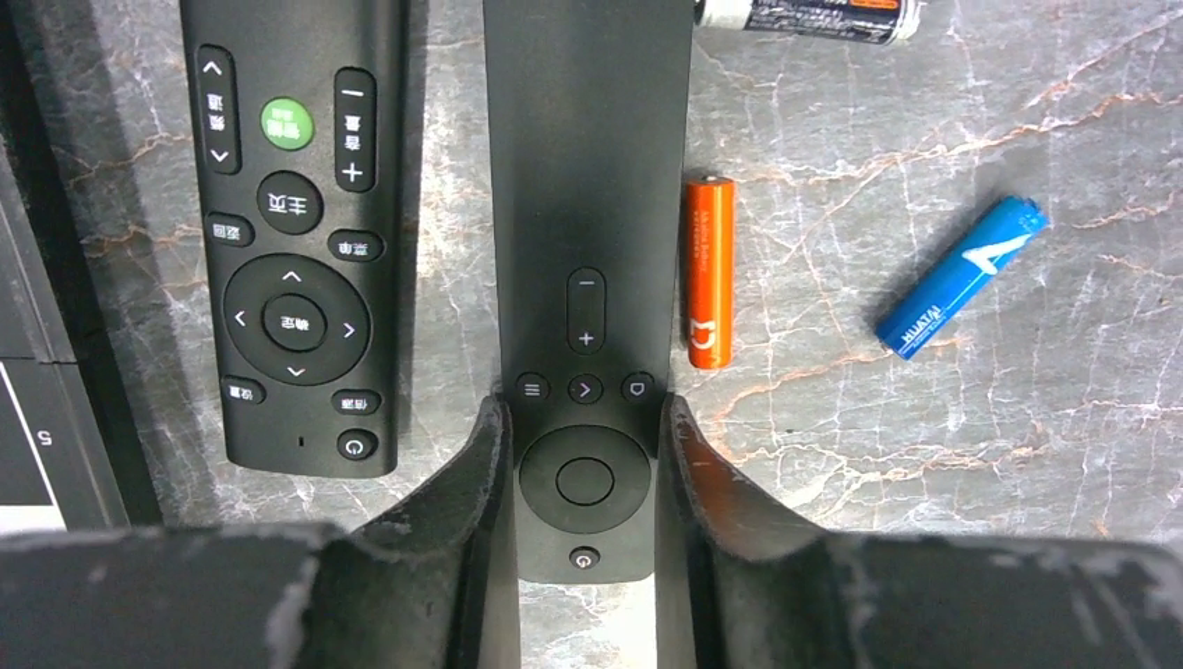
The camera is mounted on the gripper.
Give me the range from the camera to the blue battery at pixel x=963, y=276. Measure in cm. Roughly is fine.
14
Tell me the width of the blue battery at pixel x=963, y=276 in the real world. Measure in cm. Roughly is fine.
1
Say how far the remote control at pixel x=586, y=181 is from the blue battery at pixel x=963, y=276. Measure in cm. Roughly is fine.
9
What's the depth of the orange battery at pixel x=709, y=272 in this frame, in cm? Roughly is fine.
13
